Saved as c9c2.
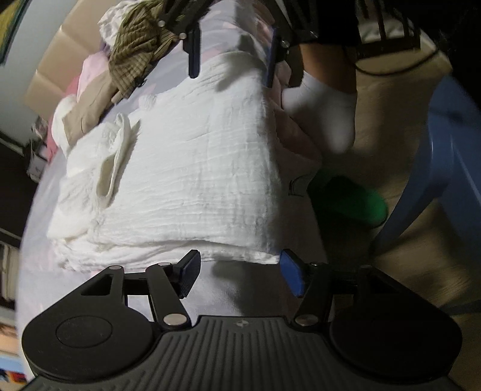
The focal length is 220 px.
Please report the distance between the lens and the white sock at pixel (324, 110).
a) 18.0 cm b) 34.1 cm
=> b
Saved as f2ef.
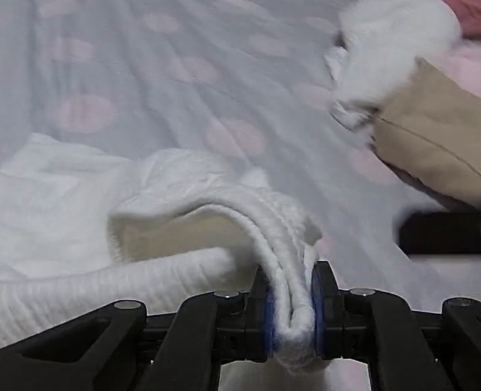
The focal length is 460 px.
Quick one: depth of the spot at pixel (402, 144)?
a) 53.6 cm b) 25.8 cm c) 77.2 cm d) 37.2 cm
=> a
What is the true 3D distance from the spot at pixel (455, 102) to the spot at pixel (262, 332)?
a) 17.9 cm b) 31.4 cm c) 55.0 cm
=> c
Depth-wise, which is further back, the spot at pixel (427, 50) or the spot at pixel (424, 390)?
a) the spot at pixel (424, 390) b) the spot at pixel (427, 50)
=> b
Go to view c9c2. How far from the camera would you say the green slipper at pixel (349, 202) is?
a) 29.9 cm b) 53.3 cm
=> b
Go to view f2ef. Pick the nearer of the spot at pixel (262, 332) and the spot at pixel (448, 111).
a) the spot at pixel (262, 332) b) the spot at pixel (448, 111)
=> a
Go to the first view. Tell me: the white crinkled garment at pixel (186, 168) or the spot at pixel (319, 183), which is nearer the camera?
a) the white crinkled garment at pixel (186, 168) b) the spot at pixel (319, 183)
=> a
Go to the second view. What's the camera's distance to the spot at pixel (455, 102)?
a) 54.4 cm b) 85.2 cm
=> a
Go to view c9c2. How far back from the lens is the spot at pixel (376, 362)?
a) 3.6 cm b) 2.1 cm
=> a
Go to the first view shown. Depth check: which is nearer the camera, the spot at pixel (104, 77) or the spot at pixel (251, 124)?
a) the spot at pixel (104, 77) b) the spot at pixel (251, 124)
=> b
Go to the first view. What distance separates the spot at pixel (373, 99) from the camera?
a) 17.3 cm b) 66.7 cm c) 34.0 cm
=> b
